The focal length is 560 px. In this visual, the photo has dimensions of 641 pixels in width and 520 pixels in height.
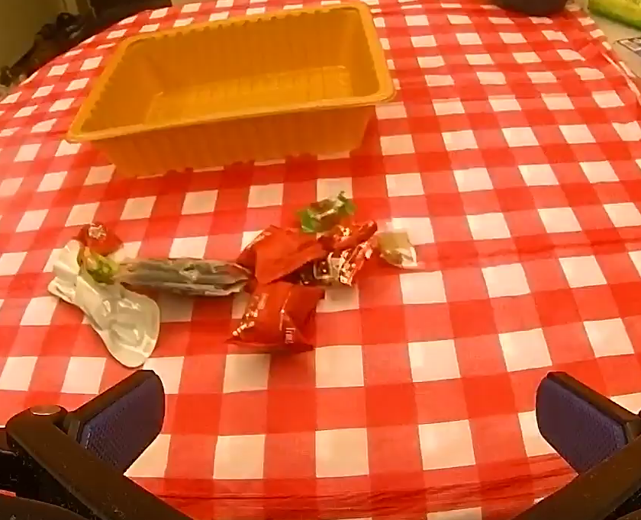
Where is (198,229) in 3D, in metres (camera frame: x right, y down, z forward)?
(-0.094, -0.023, 0.434)

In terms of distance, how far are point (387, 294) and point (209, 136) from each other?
204mm

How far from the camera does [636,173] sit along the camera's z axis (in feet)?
1.392

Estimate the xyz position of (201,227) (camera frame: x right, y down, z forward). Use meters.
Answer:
(-0.092, -0.025, 0.436)

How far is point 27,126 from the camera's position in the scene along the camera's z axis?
0.602 meters

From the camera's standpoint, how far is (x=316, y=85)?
0.574 metres

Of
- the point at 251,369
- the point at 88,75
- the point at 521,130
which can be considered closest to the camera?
the point at 251,369

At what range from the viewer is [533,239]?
385 millimetres

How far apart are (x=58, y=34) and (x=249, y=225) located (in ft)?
9.937

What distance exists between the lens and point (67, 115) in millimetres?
604

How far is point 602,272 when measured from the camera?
355 mm

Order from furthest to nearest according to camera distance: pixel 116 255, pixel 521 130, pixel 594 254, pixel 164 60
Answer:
1. pixel 164 60
2. pixel 521 130
3. pixel 116 255
4. pixel 594 254

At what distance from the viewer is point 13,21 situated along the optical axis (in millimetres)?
2514

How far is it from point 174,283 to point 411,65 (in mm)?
379

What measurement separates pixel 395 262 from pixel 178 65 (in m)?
0.370

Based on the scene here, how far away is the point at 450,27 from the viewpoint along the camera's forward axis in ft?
2.158

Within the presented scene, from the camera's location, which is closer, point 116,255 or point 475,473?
point 475,473

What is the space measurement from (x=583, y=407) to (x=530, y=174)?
0.366 metres

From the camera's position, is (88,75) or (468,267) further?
(88,75)

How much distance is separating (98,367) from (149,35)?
1.286 feet

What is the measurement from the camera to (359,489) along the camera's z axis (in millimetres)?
277

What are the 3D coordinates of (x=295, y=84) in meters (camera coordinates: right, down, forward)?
(-0.027, -0.185, 0.582)

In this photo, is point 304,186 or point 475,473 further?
point 304,186
